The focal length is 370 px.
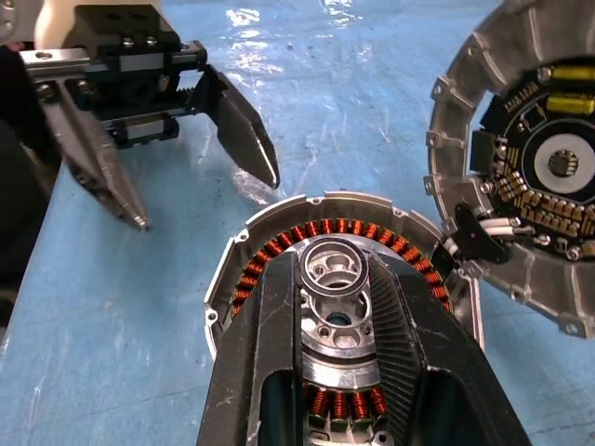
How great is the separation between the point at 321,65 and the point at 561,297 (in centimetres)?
24.1

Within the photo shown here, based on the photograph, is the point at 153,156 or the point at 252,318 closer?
the point at 252,318

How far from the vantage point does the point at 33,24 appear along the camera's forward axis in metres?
0.182

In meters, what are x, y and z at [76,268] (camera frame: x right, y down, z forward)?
(-0.102, 0.021, 0.170)

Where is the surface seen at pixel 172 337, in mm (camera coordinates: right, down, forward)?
(-49, 47, 148)

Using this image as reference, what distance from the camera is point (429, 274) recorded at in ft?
0.434

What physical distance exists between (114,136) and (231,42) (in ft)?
0.602

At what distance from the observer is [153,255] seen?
17.4 centimetres

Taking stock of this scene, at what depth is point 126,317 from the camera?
0.506 feet

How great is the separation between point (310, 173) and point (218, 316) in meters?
0.110

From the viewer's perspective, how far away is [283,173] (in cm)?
20.8

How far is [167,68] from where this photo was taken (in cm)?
16.5

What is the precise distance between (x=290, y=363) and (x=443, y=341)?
2.8cm

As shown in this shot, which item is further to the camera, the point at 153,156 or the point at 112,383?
the point at 153,156

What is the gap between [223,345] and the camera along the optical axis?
0.069 m

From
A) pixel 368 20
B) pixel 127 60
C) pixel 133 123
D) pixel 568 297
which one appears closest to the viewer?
pixel 568 297

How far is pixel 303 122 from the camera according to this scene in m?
0.238

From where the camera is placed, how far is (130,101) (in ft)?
0.562

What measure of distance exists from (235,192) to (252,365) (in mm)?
145

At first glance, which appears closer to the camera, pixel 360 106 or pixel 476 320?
pixel 476 320

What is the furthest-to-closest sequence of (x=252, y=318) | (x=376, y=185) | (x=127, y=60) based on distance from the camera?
(x=376, y=185) → (x=127, y=60) → (x=252, y=318)

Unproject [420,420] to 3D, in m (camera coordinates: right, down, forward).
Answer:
(0.023, 0.035, 0.065)

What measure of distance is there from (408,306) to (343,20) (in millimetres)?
342
